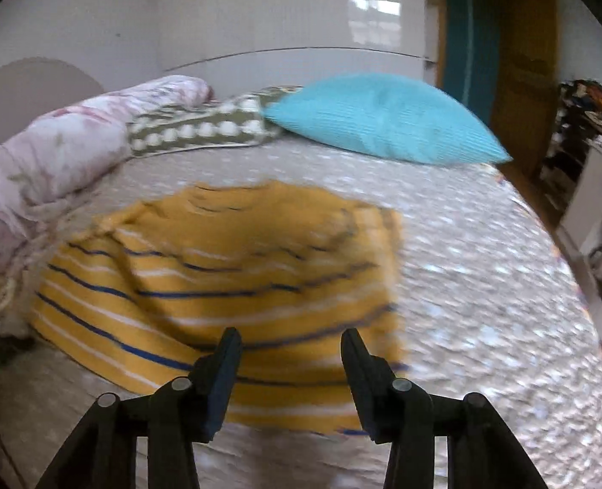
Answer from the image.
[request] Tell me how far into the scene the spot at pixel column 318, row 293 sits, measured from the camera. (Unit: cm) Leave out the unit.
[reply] 19.2
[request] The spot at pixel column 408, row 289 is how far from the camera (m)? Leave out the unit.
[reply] 0.231
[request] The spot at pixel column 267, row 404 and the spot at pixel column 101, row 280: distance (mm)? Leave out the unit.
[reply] 205
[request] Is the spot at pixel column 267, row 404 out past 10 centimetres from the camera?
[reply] yep
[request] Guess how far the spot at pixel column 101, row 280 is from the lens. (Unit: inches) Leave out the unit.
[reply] 8.1
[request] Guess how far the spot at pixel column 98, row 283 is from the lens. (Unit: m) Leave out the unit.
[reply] 0.204
